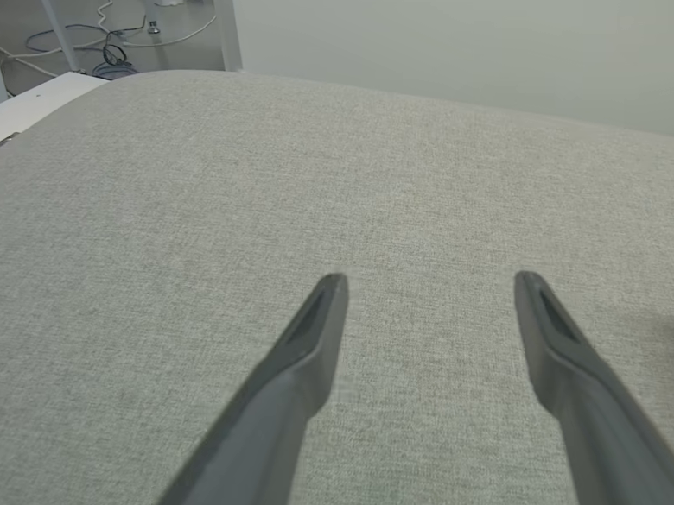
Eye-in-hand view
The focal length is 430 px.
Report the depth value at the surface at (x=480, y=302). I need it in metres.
Its depth is about 0.215 metres.
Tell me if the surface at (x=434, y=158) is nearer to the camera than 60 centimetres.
yes
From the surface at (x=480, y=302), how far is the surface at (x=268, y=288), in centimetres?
My estimate is 11.2 centimetres.
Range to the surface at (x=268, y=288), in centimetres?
Roughly 22.9 centimetres from the viewpoint.
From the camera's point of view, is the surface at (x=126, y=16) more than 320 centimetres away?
no
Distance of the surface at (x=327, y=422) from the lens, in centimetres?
Around 18.1 centimetres.
